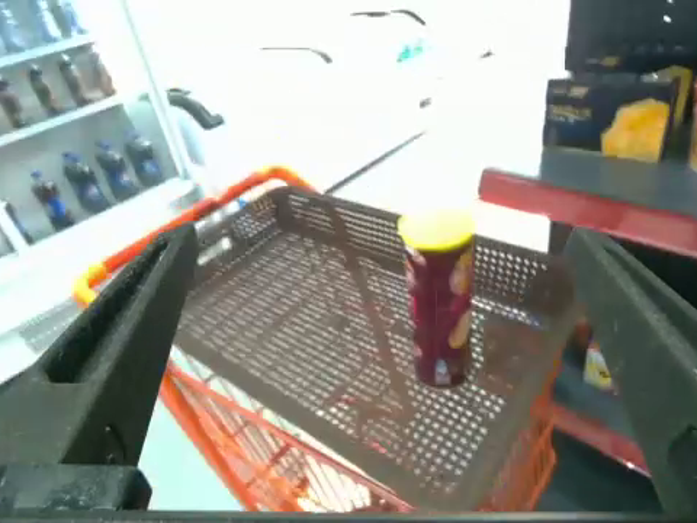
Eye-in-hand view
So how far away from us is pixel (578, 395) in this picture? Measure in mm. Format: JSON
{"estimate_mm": 829}
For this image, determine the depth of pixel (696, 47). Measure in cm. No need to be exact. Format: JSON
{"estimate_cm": 66}
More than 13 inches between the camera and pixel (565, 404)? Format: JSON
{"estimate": true}
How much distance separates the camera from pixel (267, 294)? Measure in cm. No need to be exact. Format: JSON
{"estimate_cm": 71}
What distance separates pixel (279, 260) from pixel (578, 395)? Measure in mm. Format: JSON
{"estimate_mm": 569}
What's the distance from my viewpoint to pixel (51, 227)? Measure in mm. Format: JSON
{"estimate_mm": 1867}
